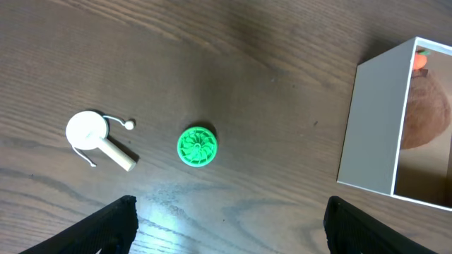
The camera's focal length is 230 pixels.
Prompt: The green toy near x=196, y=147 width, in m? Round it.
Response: About 0.05 m.

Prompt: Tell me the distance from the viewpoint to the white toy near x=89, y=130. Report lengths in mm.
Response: Estimated at 298 mm.

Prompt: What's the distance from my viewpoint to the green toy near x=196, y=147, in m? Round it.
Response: 0.30 m, roughly.

